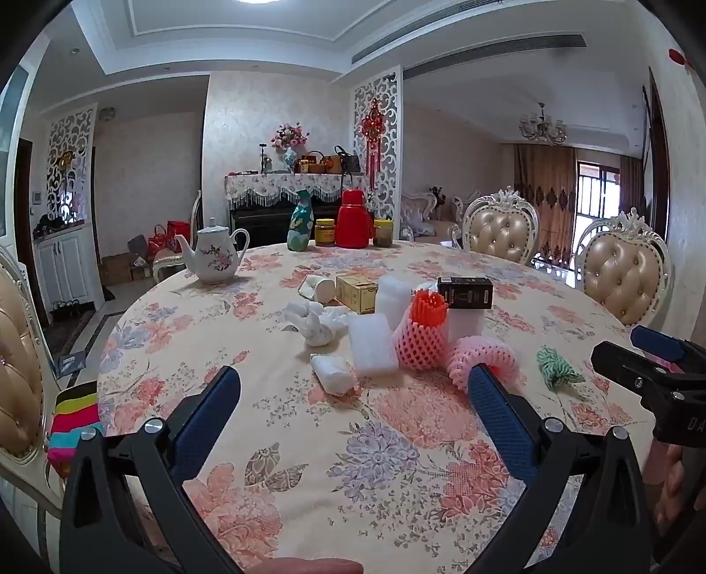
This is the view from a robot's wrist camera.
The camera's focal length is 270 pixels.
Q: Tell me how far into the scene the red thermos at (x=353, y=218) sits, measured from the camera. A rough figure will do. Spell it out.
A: one hundred six centimetres
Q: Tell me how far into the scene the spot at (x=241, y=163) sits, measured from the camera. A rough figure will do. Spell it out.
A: two hundred forty-nine centimetres
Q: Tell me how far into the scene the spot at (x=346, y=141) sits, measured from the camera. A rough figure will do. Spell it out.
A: three hundred six centimetres
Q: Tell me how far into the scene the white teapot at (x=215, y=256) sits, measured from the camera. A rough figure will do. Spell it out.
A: sixty-two centimetres
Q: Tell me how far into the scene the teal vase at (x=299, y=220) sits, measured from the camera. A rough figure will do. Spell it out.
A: one hundred centimetres
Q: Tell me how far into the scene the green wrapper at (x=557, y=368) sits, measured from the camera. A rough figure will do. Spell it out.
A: twenty-eight centimetres
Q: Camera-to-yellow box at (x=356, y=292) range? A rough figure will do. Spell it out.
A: fifty-one centimetres
